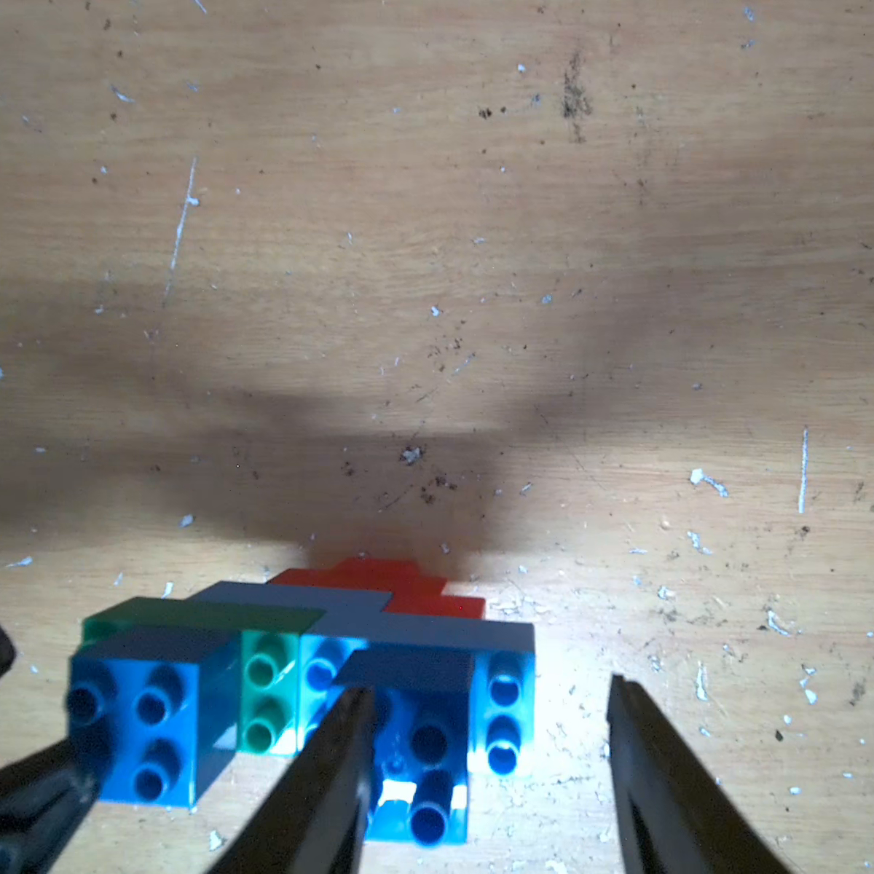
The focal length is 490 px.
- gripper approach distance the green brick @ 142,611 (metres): 0.034
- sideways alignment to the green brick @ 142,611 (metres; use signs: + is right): -0.090
